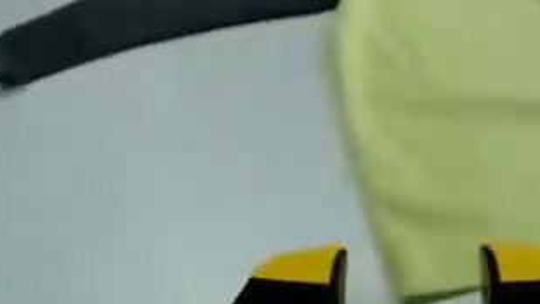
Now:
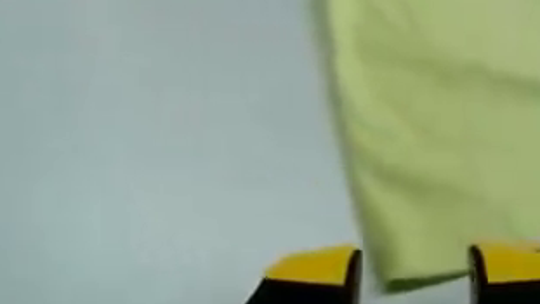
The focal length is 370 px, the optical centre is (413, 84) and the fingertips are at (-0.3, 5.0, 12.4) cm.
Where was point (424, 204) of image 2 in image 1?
[441, 232]
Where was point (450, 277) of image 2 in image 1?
[464, 291]
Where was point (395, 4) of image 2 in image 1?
[403, 50]
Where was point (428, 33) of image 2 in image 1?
[437, 73]
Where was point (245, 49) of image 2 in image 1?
[269, 112]
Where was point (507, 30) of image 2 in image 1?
[515, 56]
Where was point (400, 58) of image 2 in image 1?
[409, 102]
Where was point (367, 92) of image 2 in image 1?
[381, 139]
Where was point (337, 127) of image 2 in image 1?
[356, 178]
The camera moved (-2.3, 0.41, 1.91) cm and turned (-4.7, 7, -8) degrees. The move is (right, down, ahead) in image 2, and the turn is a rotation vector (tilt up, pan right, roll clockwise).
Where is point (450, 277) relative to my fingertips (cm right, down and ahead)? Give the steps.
Match in image 1: (464, 291)
Lens distortion: large, but it has little effect on this depth
With the camera's turn undone = (464, 291) rotated by (4.7, -7, 8) degrees = (392, 254)
Parallax in x = 392 − 450 = -58 px
Pixels from centre = 392 − 413 = -21 px
Depth = (focal length × move right − pixels from centre × move ahead) / parallax = (370 × (-2.3) − (-21) × 1.91) / (-58) = (-851 − (-40.11)) / (-58) = -810.89 / (-58) = 14.0 cm
Right of the camera ≈ 1.6 cm
Down from the camera ≈ 8.1 cm
From the fingertips = (right, down, depth) − fingertips = (1.6, 8.1, 14.0) − (-0.3, 5.0, 12.4) = (1.9, 3.1, 1.6) cm
Between the fingers? no
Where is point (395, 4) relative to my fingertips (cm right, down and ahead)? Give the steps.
Match in image 1: (403, 50)
Lens distortion: small
With the camera's turn undone = (403, 50) rotated by (4.7, -7, 8) degrees = (364, 14)
Parallax in x = 364 − 395 = -31 px
Pixels from centre = 364 − 413 = -49 px
Depth = (focal length × move right − pixels from centre × move ahead) / parallax = (370 × (-2.3) − (-49) × 1.91) / (-31) = (-851 − (-93.59)) / (-31) = -757.41 / (-31) = 24.4 cm
Right of the camera = (x − centre x) × depth / focal length = (395 − 413) × 24.4 / 370 = -1.2 cm
Down from the camera = (y − centre y) × depth / focal length = (4 − 84) × 24.4 / 370 = -5.3 cm
From the fingertips = (right, down, depth) − fingertips = (-1.2, -5.3, 24.4) − (-0.3, 5.0, 12.4) = (-0.9, -10.3, 12.0) cm
Between the fingers? no
